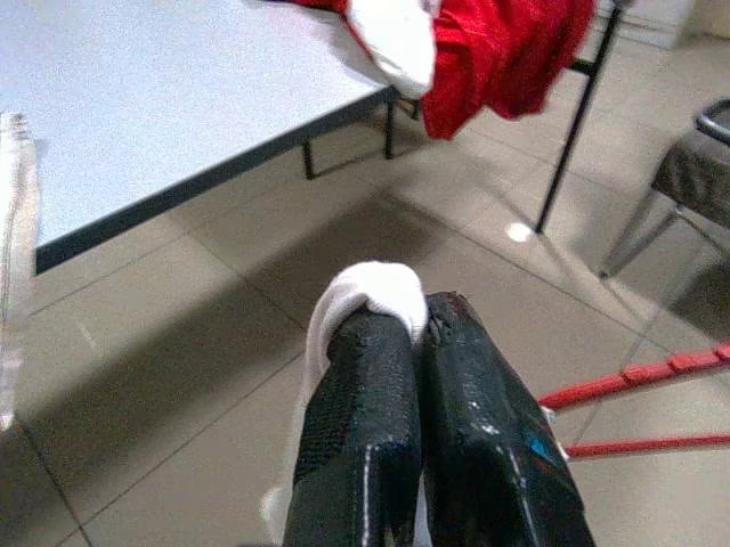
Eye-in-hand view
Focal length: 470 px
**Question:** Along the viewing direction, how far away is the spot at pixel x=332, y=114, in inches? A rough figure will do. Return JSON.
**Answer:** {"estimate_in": 14}

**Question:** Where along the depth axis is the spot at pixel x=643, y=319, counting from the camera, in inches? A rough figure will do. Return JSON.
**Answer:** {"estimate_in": 45}

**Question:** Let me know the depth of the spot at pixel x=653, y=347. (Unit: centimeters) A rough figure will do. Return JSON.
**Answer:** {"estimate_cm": 107}

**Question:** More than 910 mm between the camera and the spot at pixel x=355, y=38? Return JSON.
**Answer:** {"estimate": false}

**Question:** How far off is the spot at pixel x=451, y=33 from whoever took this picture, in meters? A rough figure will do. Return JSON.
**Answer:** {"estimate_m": 0.45}

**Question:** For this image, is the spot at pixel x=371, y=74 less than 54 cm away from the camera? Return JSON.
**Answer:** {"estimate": true}

